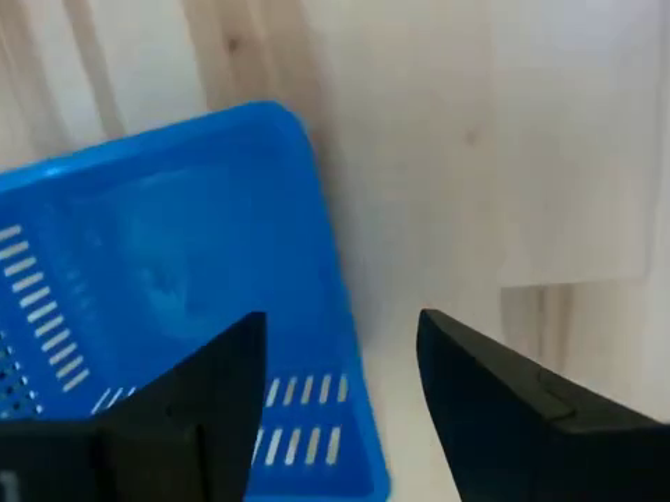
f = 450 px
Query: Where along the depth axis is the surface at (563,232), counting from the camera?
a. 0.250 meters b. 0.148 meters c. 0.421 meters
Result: b.
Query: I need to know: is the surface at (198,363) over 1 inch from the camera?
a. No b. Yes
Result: b.
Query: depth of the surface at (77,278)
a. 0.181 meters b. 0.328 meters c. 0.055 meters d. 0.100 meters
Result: a.
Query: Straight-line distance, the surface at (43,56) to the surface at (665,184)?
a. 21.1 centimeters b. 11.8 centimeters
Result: a.
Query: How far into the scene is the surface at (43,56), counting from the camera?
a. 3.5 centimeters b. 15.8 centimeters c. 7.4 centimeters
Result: b.
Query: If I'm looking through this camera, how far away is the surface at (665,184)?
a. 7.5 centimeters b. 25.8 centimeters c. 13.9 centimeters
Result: c.
